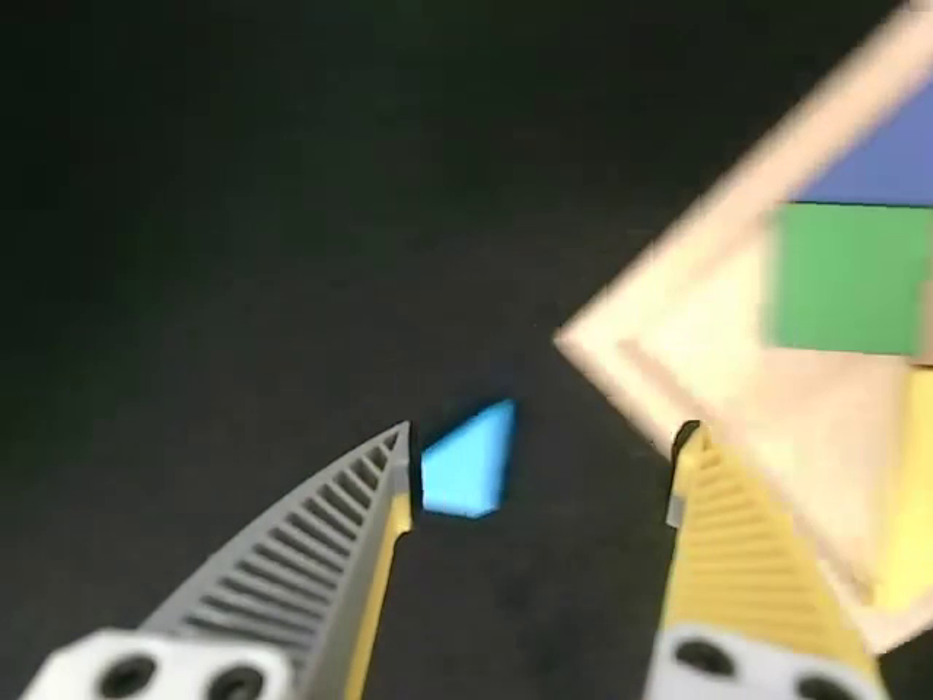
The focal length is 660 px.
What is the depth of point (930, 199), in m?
0.155
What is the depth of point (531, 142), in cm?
16.8
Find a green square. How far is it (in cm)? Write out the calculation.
Position in the image: (853, 263)
Opposite edges: (846, 351), (856, 205)
Apparent size = sqrt((856 - 846)^2 + (351 - 205)^2) = 146 px
Real size ≈ 3.5 cm
Depth = focal length * real size / apparent size = 660 * 3.5 / 146 = 15.8 cm
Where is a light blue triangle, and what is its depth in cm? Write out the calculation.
Position in the image: (464, 465)
Opposite edges: (429, 449), (507, 462)
Apparent size = sqrt((507 - 429)^2 + (462 - 449)^2) = 79 px
Real size ≈ 2.2 cm
Depth = focal length * real size / apparent size = 660 * 2.2 / 79 = 18.4 cm
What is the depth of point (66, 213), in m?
0.192
